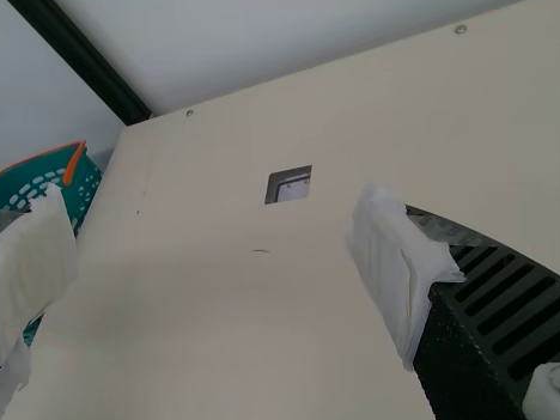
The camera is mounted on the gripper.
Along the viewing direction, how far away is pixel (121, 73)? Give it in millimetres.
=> 850 mm
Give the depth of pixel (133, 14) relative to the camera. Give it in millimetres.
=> 748 mm
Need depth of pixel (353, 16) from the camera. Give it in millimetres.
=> 698 mm
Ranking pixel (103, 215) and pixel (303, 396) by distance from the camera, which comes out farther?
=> pixel (103, 215)
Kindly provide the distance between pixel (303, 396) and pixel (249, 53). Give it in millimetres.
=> 550 mm
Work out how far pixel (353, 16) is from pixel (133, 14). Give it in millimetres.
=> 349 mm
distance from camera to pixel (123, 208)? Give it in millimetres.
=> 747 mm
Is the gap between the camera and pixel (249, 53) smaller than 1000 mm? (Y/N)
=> Y
